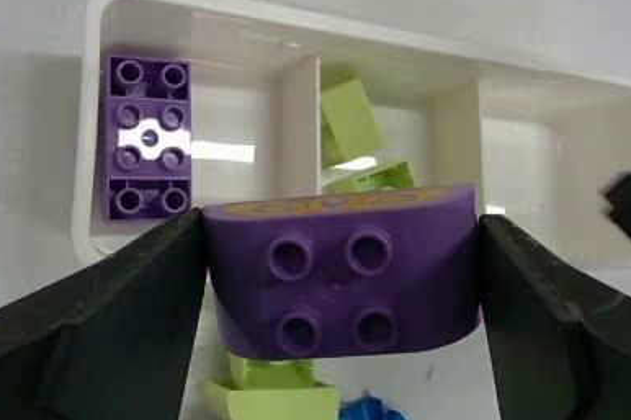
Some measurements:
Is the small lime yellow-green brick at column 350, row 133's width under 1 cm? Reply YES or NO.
NO
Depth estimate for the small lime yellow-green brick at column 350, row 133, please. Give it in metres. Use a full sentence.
From where the picture was taken, the small lime yellow-green brick at column 350, row 133 is about 0.272 m away.
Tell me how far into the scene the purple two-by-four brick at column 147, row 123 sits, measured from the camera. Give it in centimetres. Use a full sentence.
The z-distance from the camera to the purple two-by-four brick at column 147, row 123 is 23.8 cm.
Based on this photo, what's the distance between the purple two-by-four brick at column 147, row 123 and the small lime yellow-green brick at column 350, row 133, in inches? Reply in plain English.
Straight-line distance, the purple two-by-four brick at column 147, row 123 to the small lime yellow-green brick at column 350, row 133: 3.2 in.
